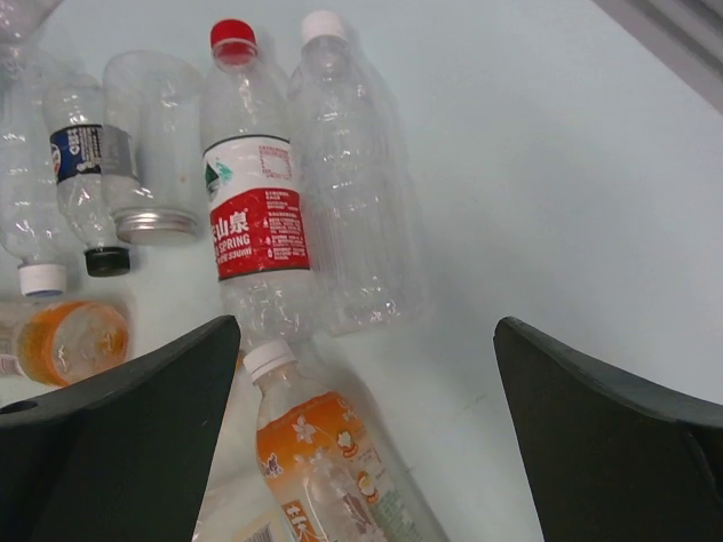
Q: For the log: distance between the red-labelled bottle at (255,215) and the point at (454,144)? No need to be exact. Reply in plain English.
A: Measured point to point, the red-labelled bottle at (255,215) and the point at (454,144) are 0.14 meters apart.
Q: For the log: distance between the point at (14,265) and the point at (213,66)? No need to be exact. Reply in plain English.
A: Measured point to point, the point at (14,265) and the point at (213,66) are 0.28 meters apart.
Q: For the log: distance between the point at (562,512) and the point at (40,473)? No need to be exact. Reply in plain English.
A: Measured point to point, the point at (562,512) and the point at (40,473) are 0.10 meters apart.
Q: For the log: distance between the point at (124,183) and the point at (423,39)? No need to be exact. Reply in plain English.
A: Measured point to point, the point at (124,183) and the point at (423,39) are 0.23 meters apart.
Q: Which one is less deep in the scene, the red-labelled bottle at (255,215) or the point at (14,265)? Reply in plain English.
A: Comparing the red-labelled bottle at (255,215) with the point at (14,265), the nearer to the camera is the red-labelled bottle at (255,215).
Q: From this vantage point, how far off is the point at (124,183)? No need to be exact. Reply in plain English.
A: From where the picture was taken, the point at (124,183) is about 0.31 meters away.
